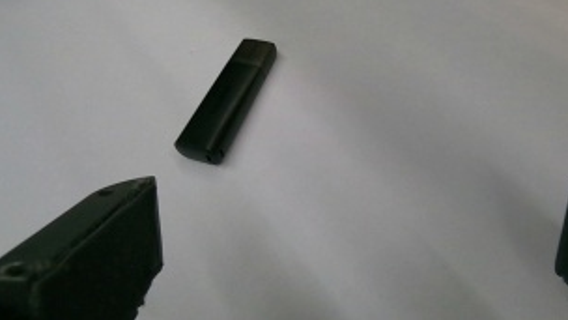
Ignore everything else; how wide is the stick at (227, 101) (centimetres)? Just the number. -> 1.8
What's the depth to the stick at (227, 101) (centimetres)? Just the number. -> 16.0
